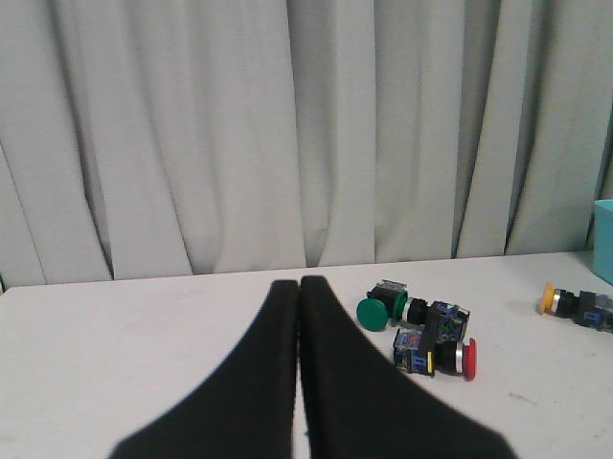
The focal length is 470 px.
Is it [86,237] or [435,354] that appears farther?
[86,237]

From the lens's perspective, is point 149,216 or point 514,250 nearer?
point 149,216

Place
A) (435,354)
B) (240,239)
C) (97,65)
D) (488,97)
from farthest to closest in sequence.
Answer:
(240,239)
(488,97)
(97,65)
(435,354)

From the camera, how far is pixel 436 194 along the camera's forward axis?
2.177 ft

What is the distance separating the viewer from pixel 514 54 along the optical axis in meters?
0.595

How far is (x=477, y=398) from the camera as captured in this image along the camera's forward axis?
0.448 metres

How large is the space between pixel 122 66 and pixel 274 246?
0.307 metres

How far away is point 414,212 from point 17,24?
55.2cm

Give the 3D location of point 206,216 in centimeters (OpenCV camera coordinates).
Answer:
(-14.1, 1.2, 66.1)

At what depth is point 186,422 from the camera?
0.067m

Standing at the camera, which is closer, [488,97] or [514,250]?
[488,97]

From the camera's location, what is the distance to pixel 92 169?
2.083 feet

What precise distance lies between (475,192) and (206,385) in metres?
0.648

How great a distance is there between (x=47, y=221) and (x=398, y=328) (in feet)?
1.590

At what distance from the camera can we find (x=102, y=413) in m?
0.438

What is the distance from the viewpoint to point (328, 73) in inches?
23.41

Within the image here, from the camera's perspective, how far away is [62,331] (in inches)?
22.62

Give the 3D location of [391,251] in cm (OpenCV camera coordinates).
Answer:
(12.7, 6.6, 70.8)

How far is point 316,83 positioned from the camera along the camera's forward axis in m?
0.609

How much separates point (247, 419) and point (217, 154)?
580 millimetres

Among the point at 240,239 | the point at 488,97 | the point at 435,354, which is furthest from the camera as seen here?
the point at 240,239

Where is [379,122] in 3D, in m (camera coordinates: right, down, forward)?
(0.098, -0.115, 0.630)
